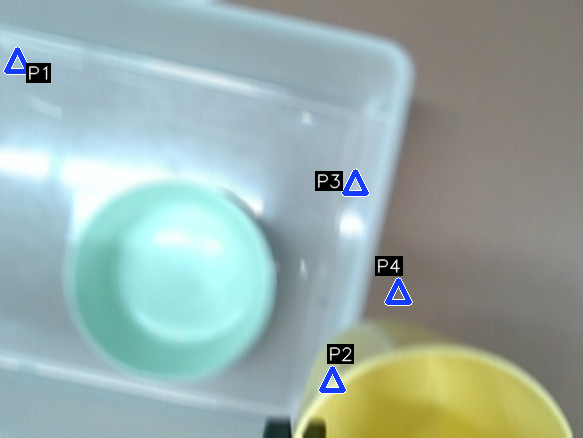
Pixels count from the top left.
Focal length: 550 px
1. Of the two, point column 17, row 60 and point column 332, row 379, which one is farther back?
Point column 17, row 60
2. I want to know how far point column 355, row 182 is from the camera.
Roughly 36.0 centimetres
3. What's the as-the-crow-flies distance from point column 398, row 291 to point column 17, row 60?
Roughly 28.9 centimetres
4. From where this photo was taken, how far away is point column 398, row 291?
Roughly 36.2 centimetres
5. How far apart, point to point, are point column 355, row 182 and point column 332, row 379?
Roughly 23.1 centimetres
